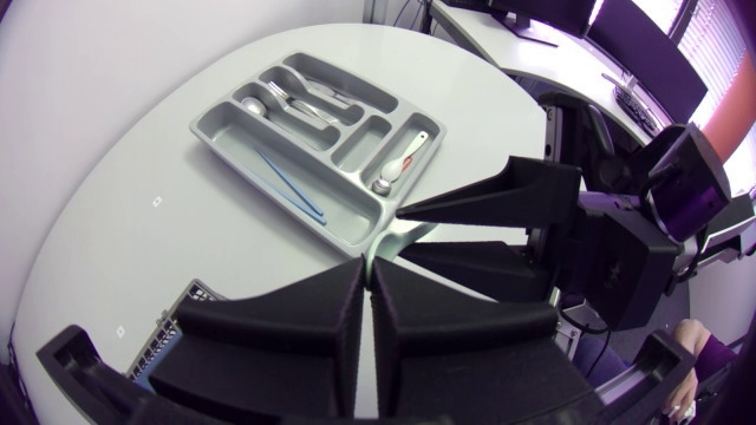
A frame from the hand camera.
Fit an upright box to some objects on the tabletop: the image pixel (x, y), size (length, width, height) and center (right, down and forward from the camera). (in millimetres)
gray cutlery tray: [336, 165]; [366, 289, 55]; [-99, -138, 413] mm

